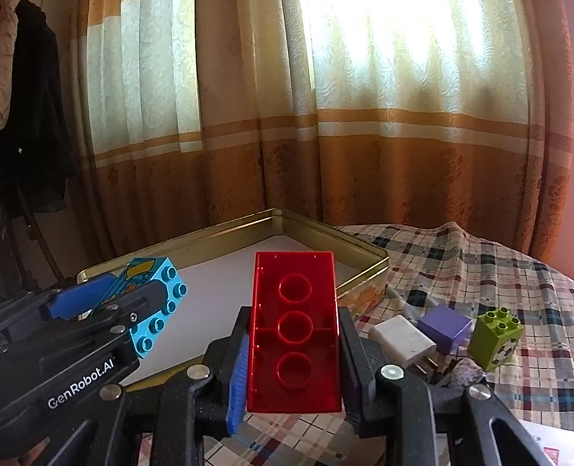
Tell me which of point (442,425) and point (354,166) is more distant from the lens.
Answer:
Point (354,166).
Point (348,372) closer than 4 centimeters to the lens?
Answer:
No.
I want to know how far point (246,100) is from the camera.
Answer:
73.5 centimeters, roughly.
Which one is closer up, point (429,284) or point (142,309)?
Answer:
The closer one is point (142,309).
From the camera, how far is point (388,175)?
Answer:
Maybe 65.0 centimeters.
Compute the norm of the vector from point (442,425) to point (354,166).
Answer:
Approximately 69.7 centimeters.
How far do you reckon point (246,100) is from point (388,175)?
Answer:
Just about 41.6 centimeters.
